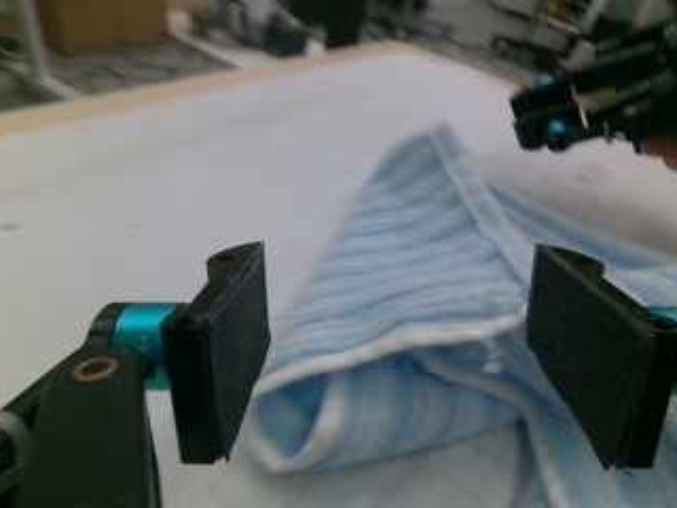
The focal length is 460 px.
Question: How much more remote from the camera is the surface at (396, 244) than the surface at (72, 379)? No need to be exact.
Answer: Approximately 18 cm

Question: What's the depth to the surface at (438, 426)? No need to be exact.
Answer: Approximately 17 cm

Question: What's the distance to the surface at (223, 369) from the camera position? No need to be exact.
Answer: Approximately 8 cm

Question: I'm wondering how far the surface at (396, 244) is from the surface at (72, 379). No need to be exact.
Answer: Approximately 19 cm

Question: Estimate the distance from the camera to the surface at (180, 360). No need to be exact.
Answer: Approximately 7 cm

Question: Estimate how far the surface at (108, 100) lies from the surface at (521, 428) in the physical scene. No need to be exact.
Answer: Approximately 36 cm

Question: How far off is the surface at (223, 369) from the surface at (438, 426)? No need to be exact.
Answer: Approximately 12 cm

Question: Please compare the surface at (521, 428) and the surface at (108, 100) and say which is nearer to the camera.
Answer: The surface at (521, 428)

